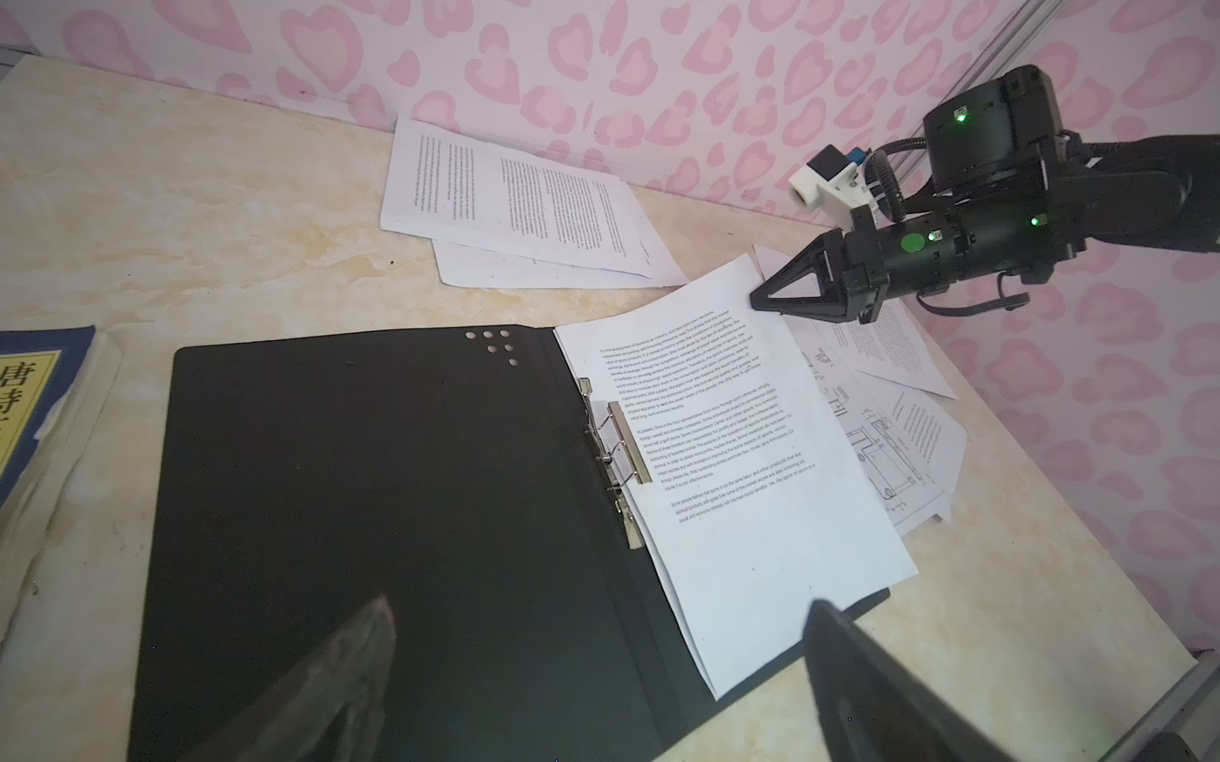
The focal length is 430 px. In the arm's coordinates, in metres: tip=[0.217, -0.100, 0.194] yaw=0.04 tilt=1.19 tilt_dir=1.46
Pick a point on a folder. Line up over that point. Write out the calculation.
Folder: pixel (391, 485)
Where the gripper would land: (469, 706)
Offset right in the picture ≈ -0.068 m
Offset up in the picture ≈ 0.107 m
Picture right, in the arm's axes = (cos(yaw), sin(yaw)) = (cos(0.04), sin(0.04)) = (0.999, 0.040)
Picture up, in the arm's axes = (-sin(yaw), cos(yaw)) = (-0.040, 0.999)
Move = offset right × picture right + offset up × picture up = -0.068 × (0.999, 0.040) + 0.107 × (-0.040, 0.999) = (-0.072, 0.104) m
Goal = tip + move = (0.217, -0.100) + (-0.072, 0.104) = (0.145, 0.004) m
Distance to move = √((-0.072)² + 0.104²) = 0.126 m
Lined up to begin with (within 0.02 m)? 0.126 ≥ 0.02, so no
